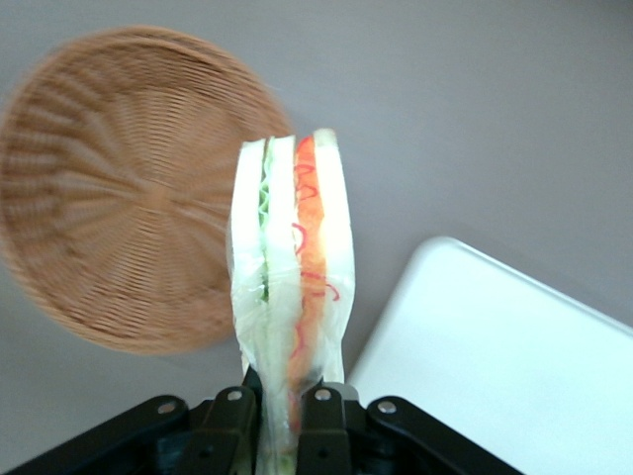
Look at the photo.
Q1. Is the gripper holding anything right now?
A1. Yes, a wrapped sandwich.

Q2. what depth is the point at (316, 109) at
Use millimeters. Just the number.
A2. 390

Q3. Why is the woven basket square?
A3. The woven basket is actually round, not square.

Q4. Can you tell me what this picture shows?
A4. A black gripper holds a sandwich in clear wrapping above a grey surface, with a round tan wicker basket on the left and a flat white object with rounded corners on the right.

